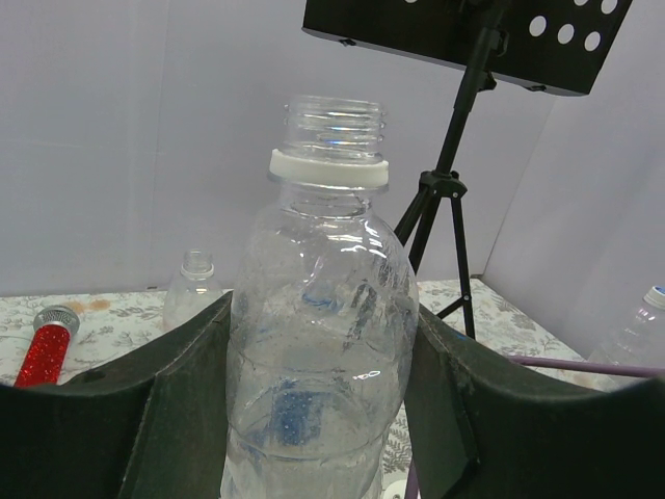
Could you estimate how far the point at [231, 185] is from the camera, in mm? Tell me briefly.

671 millimeters.

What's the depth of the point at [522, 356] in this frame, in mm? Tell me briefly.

Maybe 736 millimeters.

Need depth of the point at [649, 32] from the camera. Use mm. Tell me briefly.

Around 716 millimeters.

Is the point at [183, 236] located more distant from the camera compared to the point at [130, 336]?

Yes

